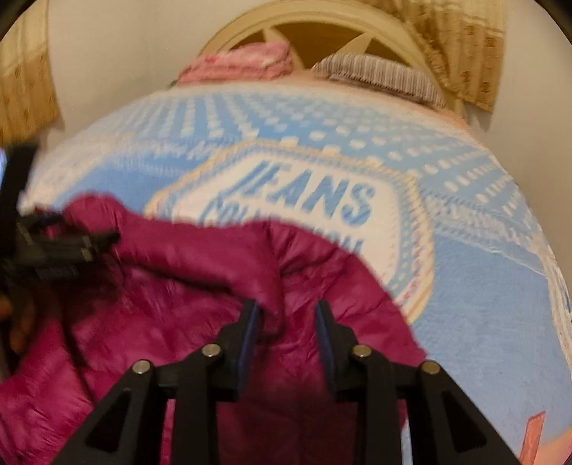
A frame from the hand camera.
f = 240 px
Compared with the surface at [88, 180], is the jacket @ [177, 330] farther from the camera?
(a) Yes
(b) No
b
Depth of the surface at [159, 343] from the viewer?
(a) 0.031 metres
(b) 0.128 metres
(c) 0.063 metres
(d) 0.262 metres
b
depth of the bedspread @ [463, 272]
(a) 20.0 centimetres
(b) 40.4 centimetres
a
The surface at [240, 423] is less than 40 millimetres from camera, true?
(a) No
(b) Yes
a
